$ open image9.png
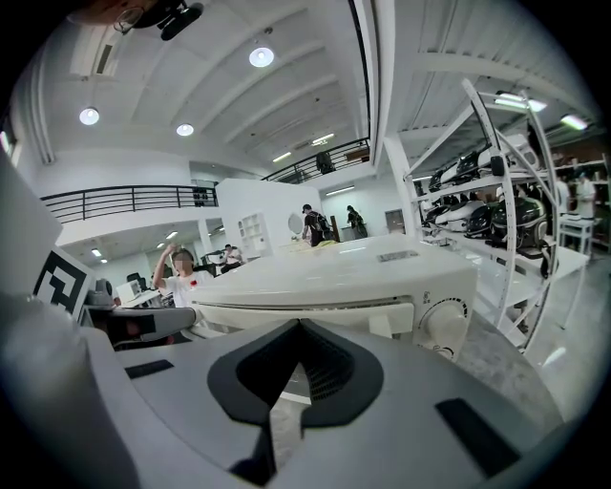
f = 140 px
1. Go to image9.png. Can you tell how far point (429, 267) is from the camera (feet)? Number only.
0.4
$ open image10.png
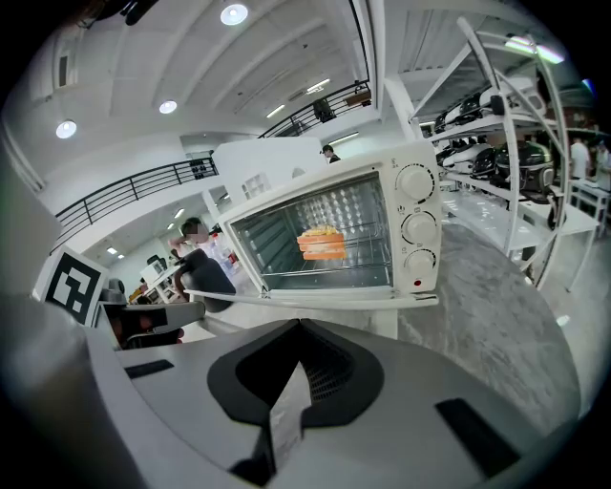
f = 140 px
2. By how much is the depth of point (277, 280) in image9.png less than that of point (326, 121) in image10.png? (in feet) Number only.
11.9
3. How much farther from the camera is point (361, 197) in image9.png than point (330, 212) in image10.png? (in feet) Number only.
14.3
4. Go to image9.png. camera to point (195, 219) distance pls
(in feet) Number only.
13.0
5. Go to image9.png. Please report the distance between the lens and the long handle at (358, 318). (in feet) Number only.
0.4
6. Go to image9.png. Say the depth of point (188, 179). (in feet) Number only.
12.9
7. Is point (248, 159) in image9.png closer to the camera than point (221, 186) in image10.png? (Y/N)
N.
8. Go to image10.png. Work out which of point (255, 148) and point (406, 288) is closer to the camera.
point (406, 288)
